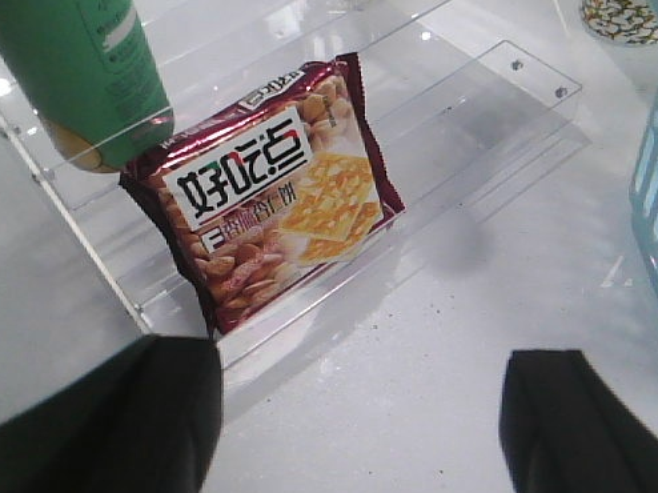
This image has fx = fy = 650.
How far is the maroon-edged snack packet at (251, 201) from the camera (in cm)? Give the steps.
Physical size: about 13.5 cm
Opposite edges: (172, 250), (370, 130)
Apparent size = sqrt((370 - 172)^2 + (250 - 130)^2) = 232 px
Depth = focal length * physical size / apparent size = 650 * 13.5 / 232 = 37.8 cm
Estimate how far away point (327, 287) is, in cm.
42.3
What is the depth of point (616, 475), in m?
0.081
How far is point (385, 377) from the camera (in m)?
0.384
